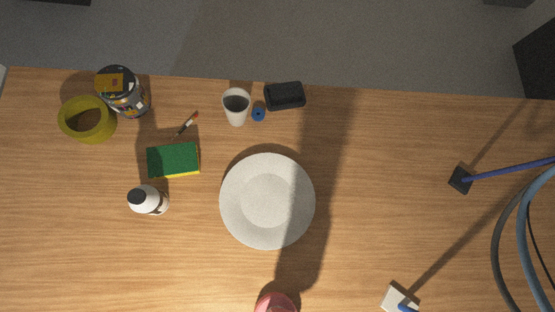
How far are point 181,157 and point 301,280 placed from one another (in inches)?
15.64

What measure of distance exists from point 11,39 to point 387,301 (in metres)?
2.366

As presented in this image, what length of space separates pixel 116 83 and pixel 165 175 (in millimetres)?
219

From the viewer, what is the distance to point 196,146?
2.161ft

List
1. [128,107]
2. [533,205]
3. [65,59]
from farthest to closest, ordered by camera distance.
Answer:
[65,59], [533,205], [128,107]

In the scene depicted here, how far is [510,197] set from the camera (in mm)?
749

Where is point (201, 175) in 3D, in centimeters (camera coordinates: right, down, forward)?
(-18.4, 4.7, 65.7)

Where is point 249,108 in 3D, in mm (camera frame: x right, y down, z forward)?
(-73, -126, 719)

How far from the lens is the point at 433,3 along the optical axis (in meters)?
2.156

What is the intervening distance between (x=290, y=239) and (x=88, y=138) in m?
0.510

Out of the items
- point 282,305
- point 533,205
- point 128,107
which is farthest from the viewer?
point 533,205

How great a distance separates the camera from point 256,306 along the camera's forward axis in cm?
57.6

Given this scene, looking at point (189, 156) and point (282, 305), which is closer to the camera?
point (282, 305)

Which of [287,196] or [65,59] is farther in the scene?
[65,59]

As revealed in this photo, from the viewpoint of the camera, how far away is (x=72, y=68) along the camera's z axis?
5.383ft

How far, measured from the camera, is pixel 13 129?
24.79 inches

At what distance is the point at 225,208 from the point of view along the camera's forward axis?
627 mm

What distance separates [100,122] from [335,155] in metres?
0.567

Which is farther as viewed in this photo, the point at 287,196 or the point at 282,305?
the point at 287,196

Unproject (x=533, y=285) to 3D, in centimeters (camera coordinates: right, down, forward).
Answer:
(37.6, 18.9, 39.7)

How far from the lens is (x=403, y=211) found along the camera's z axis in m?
0.698

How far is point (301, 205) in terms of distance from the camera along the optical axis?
2.162 ft

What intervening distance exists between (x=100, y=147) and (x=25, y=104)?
0.209 meters
